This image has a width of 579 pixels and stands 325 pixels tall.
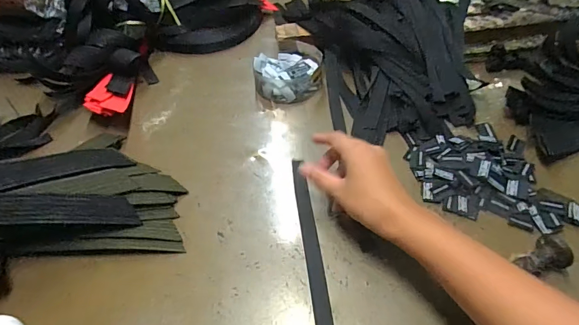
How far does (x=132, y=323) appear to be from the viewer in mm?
351

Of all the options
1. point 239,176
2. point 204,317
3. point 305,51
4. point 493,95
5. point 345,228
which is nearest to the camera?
point 204,317

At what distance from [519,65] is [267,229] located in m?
0.433

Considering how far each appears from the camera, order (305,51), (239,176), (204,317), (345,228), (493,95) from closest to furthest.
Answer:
(204,317), (345,228), (239,176), (493,95), (305,51)

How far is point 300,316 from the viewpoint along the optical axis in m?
0.349

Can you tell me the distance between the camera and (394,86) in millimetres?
495

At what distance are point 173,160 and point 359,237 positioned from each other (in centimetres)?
24.8

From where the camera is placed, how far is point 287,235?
0.402m

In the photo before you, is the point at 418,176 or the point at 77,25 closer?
the point at 418,176

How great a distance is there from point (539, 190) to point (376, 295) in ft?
0.753

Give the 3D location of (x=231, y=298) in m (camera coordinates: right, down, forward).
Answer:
(-0.055, 0.130, 0.364)

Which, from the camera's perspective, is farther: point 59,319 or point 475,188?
point 475,188

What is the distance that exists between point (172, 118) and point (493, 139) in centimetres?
42.0

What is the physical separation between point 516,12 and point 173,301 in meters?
0.634

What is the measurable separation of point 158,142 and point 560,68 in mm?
559

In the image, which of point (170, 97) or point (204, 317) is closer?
point (204, 317)

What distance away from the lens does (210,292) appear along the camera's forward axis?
367mm

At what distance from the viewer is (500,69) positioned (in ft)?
1.826

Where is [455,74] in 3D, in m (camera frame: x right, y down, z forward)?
(0.229, -0.121, 0.526)

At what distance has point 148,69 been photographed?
0.599m

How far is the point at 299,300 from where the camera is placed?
357 mm

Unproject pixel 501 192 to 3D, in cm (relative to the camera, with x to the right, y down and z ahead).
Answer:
(23.2, 3.2, 41.8)

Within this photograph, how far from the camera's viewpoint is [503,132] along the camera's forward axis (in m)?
0.481
